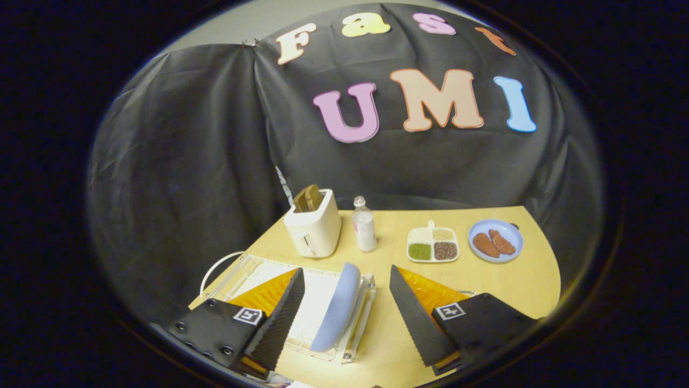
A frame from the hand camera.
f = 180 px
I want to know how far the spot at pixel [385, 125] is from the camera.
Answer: The depth is 0.652 metres.
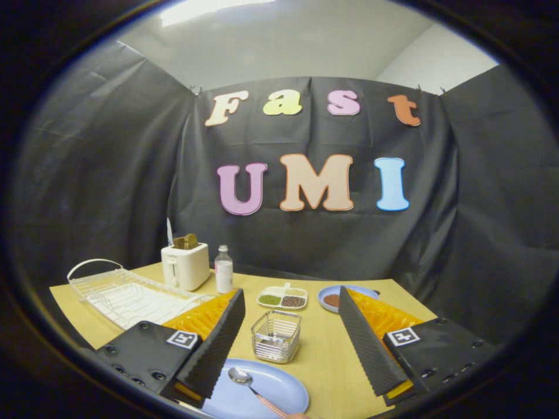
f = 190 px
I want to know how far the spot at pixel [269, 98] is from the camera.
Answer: The depth is 0.990 metres.
